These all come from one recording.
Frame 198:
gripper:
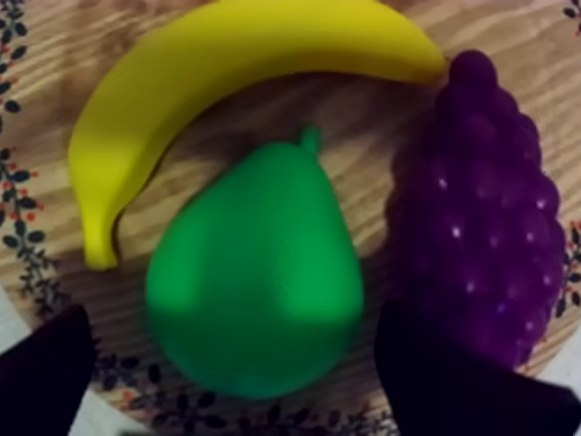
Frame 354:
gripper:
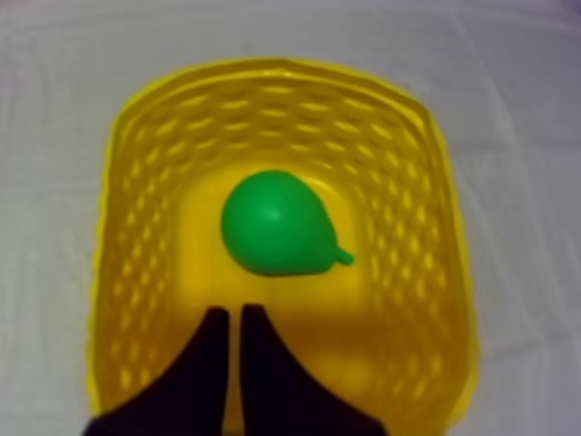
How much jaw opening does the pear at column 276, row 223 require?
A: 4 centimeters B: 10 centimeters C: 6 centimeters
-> C
